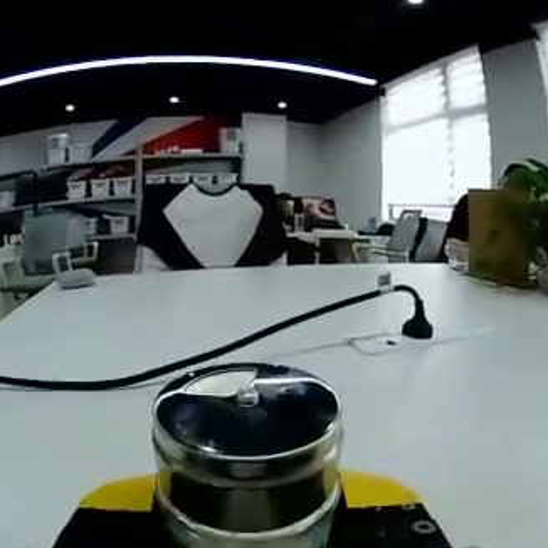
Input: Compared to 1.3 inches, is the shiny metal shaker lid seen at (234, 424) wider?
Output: Yep.
